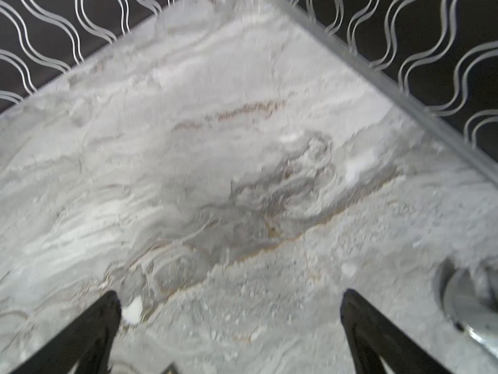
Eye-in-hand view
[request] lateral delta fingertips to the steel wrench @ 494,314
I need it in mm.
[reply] 168 mm right.
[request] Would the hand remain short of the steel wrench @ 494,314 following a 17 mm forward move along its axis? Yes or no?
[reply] Yes.
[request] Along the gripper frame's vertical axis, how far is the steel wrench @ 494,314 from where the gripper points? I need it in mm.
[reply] 50 mm down.
